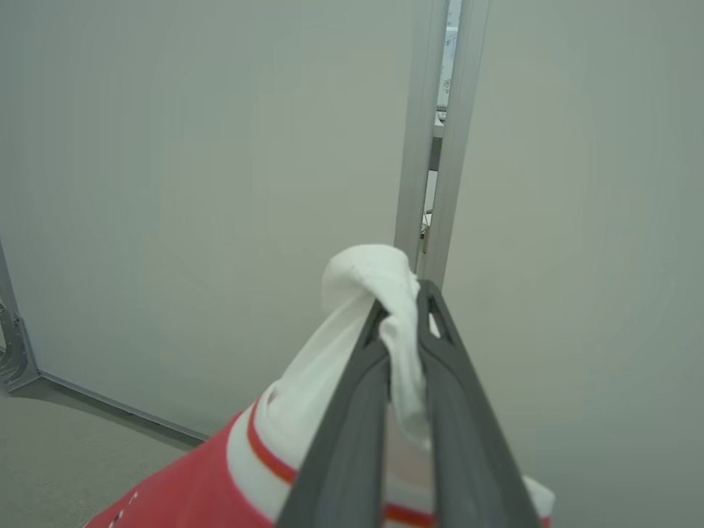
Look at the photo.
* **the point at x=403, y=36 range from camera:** 18 in
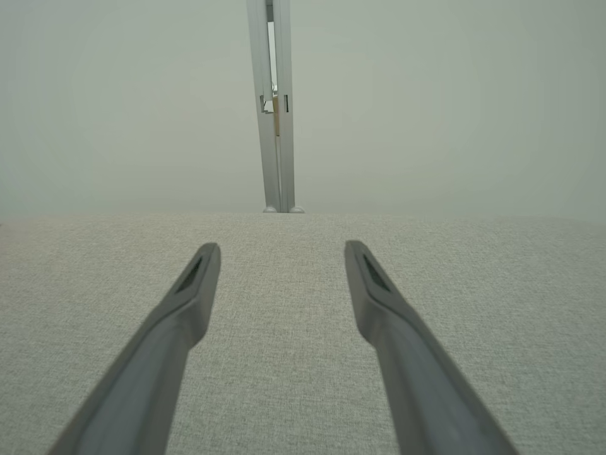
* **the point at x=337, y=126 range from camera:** 27 in
